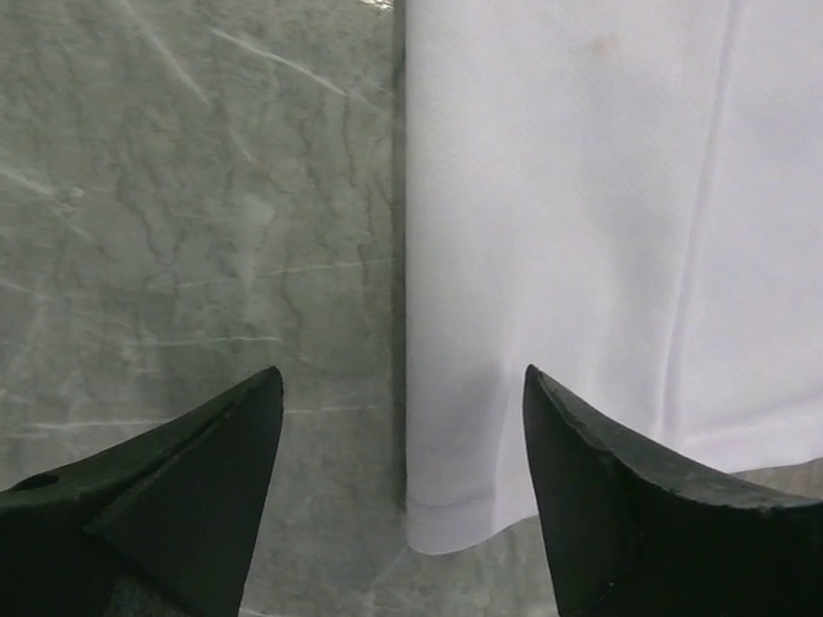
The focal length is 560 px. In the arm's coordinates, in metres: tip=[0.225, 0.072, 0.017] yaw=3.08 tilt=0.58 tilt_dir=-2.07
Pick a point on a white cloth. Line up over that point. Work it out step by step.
White cloth: pixel (635, 146)
Spot straight below the gripper: (391, 366)
Error right in the picture ≈ 0.071 m
Error up in the picture ≈ 0.058 m
Picture right, in the arm's axes = (cos(yaw), sin(yaw)) = (cos(3.08), sin(3.08)) = (-0.998, 0.062)
Picture up, in the arm's axes = (-sin(yaw), cos(yaw)) = (-0.062, -0.998)
Move = error right × picture right + error up × picture up = 0.071 × (-0.998, 0.062) + 0.058 × (-0.062, -0.998) = (-0.074, -0.053) m
Goal = tip + move = (0.225, 0.072) + (-0.074, -0.053) = (0.151, 0.019) m
Length of the move = √((-0.074)² + (-0.053)²) = 0.091 m
Lined up before moving (within 0.02 m)? 0.091 ≥ 0.02, so no
